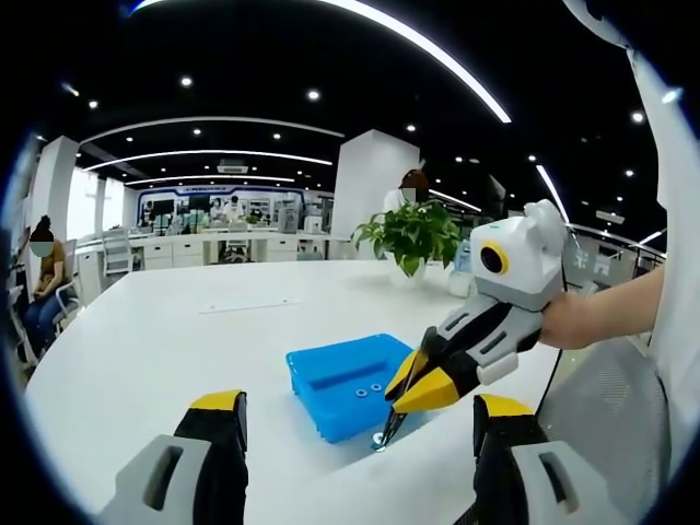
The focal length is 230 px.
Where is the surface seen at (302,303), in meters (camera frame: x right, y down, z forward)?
(-0.162, 0.049, 0.595)

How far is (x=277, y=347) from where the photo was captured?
1.231 feet

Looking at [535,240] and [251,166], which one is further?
[251,166]

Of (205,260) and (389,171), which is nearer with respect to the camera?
(205,260)

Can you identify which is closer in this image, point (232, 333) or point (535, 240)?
point (535, 240)

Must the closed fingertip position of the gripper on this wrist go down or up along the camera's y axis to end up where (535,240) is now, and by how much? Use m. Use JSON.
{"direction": "up", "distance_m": 0.091}

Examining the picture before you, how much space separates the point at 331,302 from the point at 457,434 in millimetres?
479

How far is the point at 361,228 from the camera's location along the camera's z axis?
0.86 meters

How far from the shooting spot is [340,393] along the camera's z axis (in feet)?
0.93

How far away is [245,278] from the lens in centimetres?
76.2

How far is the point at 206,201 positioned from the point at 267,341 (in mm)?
5218

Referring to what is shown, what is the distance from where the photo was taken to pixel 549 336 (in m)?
0.16

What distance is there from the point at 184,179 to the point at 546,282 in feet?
20.06

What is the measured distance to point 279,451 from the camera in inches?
7.02

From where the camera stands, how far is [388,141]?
291.4 centimetres

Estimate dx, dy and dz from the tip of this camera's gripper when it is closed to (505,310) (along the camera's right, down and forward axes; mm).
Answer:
(117, -37, 52)

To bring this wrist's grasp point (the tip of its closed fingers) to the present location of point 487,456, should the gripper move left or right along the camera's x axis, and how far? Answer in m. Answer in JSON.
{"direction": "right", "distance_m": 0.044}

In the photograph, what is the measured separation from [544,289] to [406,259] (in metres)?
0.63

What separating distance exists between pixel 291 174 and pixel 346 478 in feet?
17.88

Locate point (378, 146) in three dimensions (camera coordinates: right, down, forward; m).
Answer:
(0.220, -1.988, 2.868)

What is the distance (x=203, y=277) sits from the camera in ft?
2.34

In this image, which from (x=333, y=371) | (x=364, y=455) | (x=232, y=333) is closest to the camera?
(x=364, y=455)

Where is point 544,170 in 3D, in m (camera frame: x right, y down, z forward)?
(2.957, -1.883, 2.556)

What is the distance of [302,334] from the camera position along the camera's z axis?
17.09 inches

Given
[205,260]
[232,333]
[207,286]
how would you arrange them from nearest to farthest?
[232,333] → [207,286] → [205,260]

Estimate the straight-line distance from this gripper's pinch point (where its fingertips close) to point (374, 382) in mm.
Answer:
214

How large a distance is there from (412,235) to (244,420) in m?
0.69
